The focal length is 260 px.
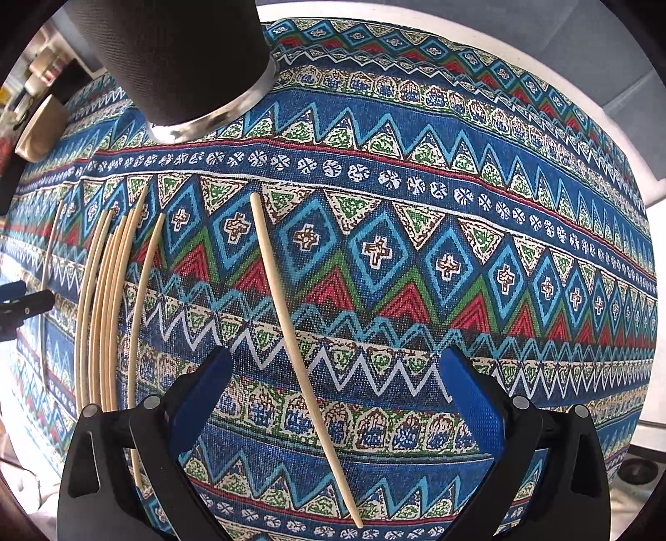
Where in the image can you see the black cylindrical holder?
(175,58)

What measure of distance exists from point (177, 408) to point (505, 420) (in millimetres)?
99

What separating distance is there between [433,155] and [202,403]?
0.195 m

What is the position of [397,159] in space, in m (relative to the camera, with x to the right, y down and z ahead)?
(0.044, -0.080, 0.157)

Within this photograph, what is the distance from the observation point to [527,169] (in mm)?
157

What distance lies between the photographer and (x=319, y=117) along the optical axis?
6.52 inches

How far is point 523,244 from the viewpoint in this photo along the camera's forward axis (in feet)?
0.475

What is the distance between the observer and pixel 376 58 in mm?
182

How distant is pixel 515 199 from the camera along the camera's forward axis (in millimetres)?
151

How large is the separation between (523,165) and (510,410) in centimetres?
19.9

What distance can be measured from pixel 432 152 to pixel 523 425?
172 millimetres

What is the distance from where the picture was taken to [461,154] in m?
0.158

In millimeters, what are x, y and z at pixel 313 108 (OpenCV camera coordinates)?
(-15, -130, 167)

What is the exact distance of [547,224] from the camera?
0.147m

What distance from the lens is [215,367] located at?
90 millimetres
